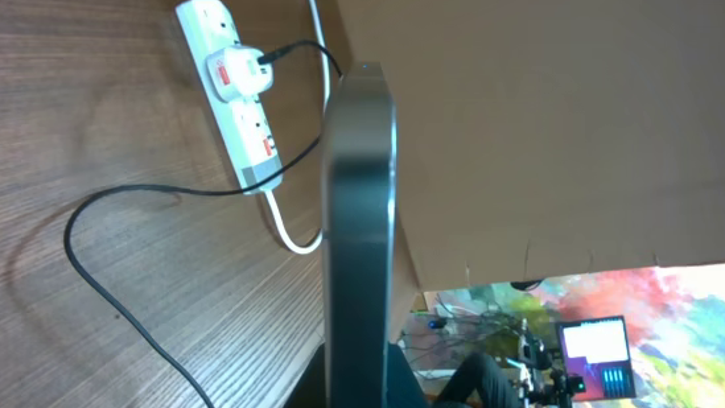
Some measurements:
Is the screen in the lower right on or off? The screen is on, as it is lit up.
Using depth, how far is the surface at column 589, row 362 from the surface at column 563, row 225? Best guess: 195.5 cm.
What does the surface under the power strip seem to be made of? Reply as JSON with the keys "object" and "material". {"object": "surface under the power strip", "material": "wood or wood-look laminate"}
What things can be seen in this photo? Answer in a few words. Power strip, plug, black and white cables, brown panel, lit screen, colourful patterned surface, metallic gripper part
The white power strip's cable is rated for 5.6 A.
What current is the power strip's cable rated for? 5.6 A
